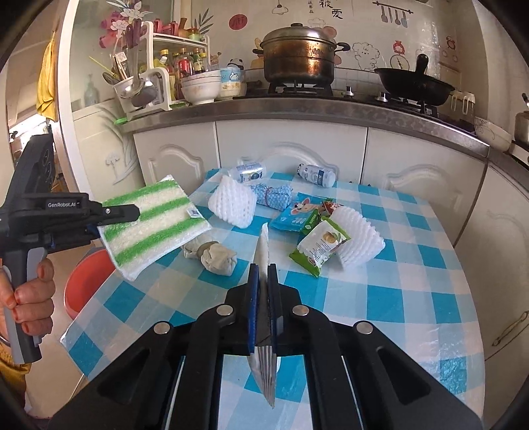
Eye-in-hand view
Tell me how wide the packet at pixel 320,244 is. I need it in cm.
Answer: 4.2 centimetres.
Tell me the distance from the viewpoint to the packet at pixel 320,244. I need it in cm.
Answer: 25.8 centimetres.
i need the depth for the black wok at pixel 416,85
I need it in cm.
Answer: 39.8 centimetres.
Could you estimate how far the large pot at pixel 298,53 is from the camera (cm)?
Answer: 46.6 centimetres.
